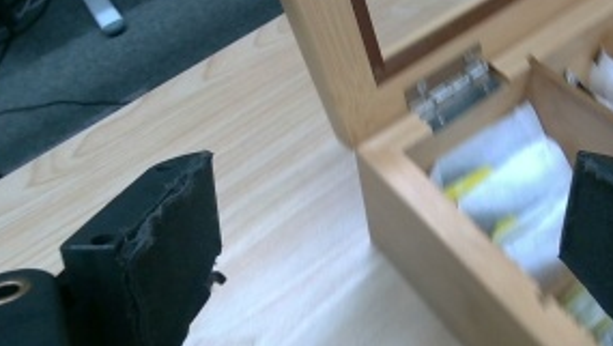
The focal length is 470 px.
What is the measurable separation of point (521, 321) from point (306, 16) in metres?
0.109

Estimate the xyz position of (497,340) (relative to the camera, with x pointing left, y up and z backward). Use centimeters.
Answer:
(-6.5, -5.7, -15.0)

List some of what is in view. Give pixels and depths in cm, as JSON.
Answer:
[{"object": "metal hinge", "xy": [450, 87], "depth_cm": 17.7}]

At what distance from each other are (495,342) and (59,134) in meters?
1.350

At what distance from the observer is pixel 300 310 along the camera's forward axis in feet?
0.707

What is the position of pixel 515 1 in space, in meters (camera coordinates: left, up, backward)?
(-0.083, 0.068, -0.179)

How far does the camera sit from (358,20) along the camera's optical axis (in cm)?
15.1

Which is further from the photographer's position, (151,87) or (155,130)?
(151,87)

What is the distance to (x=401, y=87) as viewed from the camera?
0.170m

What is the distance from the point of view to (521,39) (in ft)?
0.604

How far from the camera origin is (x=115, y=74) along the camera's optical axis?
139.3cm

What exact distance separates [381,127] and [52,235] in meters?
0.197

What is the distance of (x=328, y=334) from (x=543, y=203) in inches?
4.25

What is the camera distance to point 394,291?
8.32 inches

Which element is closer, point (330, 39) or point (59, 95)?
point (330, 39)

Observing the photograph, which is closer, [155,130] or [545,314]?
[545,314]

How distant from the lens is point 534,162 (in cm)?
17.9

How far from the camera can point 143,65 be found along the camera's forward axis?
139.3 cm
